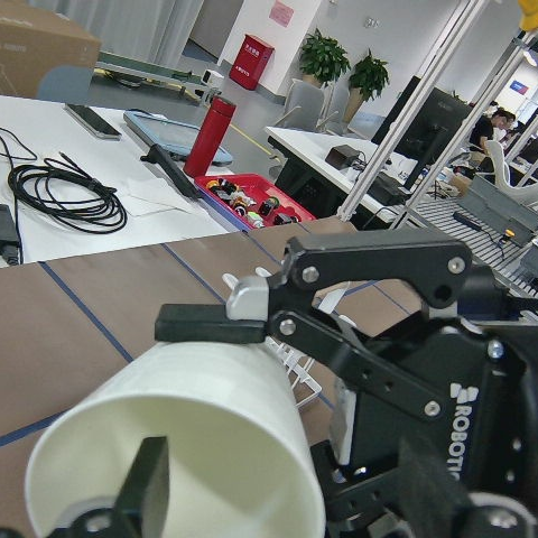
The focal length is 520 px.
The Euclidean distance from the gripper fingertips to the cup is 4.3 cm.
